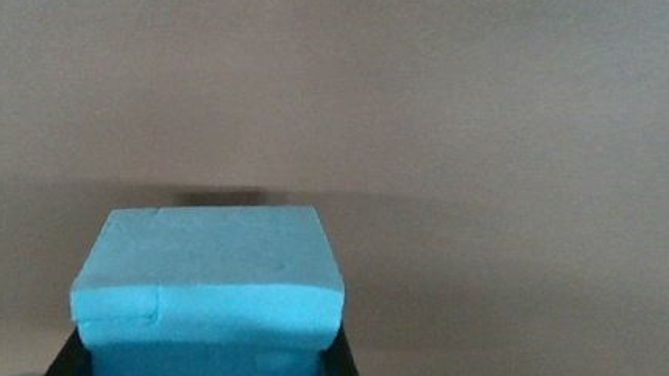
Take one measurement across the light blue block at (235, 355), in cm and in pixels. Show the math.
Physical size ≈ 4.9 cm
Edges: (92, 355), (317, 355)
Apparent size = 317 − 92 = 225 px
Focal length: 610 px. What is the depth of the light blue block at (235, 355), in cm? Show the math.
Distance = focal length × physical size ÷ apparent size = 610 × 4.9 ÷ 225 = 13.3 cm
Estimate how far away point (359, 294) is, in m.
0.220
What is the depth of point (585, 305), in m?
0.221
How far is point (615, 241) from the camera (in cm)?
21.1
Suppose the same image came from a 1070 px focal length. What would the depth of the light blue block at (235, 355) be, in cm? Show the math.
Distance = focal length × physical size ÷ apparent size = 1070 × 4.9 ÷ 225 = 23.3 cm
